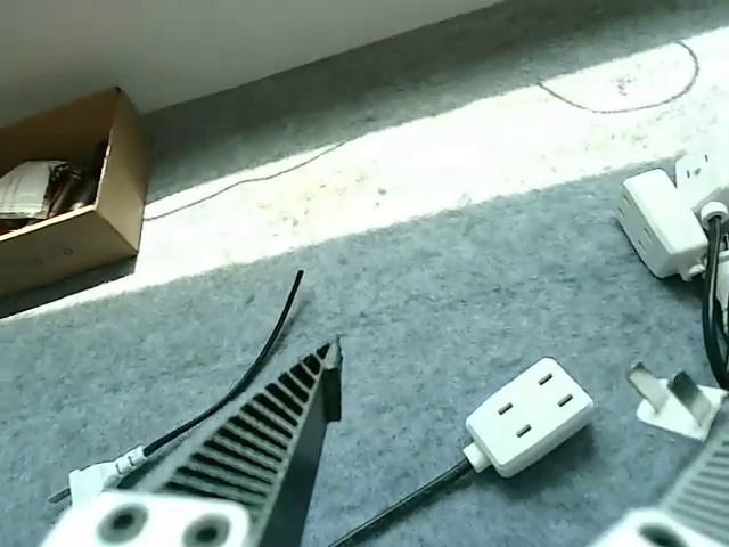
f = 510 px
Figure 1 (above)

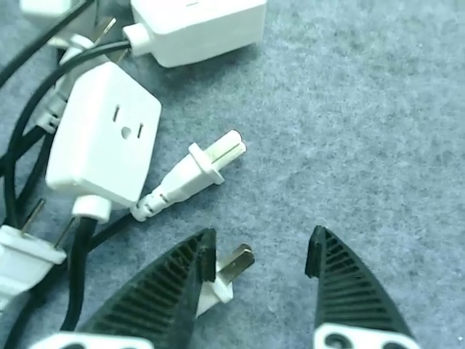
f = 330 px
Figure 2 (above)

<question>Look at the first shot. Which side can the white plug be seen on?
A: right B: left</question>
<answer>A</answer>
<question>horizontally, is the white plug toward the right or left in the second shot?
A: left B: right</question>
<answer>A</answer>
